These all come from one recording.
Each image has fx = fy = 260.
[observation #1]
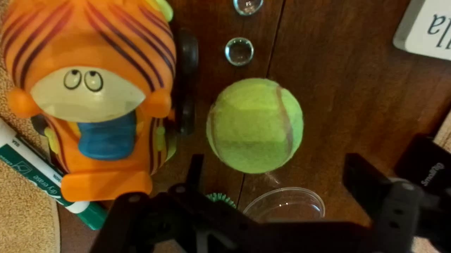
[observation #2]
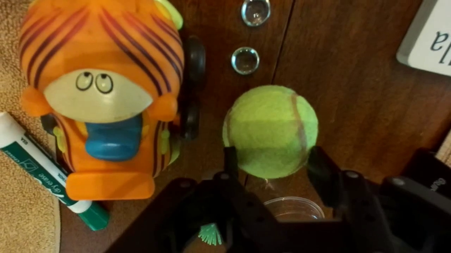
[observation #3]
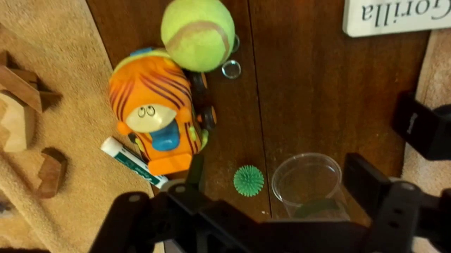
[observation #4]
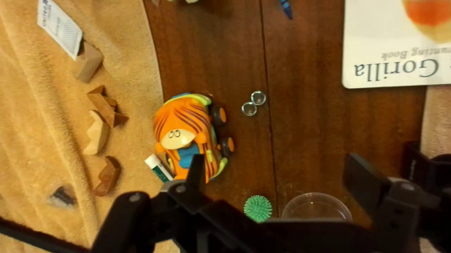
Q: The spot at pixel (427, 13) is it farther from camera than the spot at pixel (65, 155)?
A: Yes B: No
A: B
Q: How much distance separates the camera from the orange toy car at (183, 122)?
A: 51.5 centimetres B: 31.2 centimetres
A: B
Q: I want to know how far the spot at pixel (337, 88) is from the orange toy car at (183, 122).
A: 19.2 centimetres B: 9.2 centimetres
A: A
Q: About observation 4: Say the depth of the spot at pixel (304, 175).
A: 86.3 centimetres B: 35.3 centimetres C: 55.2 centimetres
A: B
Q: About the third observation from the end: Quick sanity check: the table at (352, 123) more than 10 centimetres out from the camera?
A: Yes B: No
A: A
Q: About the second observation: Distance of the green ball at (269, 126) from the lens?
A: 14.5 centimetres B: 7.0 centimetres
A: A
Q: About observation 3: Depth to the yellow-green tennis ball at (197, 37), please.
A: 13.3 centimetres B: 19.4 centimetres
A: B
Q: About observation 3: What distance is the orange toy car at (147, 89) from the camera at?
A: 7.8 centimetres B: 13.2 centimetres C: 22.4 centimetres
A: C
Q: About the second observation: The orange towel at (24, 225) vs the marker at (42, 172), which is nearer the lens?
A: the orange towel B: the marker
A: B
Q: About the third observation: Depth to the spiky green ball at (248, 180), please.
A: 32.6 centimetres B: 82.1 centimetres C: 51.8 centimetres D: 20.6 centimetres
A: A
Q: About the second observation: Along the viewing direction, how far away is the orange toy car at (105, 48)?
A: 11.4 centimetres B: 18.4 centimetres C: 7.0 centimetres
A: A
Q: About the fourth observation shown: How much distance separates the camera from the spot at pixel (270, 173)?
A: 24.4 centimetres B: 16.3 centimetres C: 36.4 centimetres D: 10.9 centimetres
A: C
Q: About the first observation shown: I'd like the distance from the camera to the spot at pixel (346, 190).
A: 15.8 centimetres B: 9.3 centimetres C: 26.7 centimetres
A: C
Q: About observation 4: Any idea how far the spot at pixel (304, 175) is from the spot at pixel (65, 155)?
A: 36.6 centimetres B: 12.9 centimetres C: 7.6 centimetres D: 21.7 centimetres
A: A
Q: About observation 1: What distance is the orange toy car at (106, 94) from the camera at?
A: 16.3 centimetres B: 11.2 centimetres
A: B
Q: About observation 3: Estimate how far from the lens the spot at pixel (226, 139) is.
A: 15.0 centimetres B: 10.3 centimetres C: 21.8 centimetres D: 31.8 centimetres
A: D
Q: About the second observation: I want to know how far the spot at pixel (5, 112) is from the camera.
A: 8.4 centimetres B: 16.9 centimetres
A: B
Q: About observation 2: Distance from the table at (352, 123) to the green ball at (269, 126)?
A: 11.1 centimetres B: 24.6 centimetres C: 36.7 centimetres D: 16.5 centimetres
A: A
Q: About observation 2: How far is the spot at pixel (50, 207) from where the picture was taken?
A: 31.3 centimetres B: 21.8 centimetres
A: B
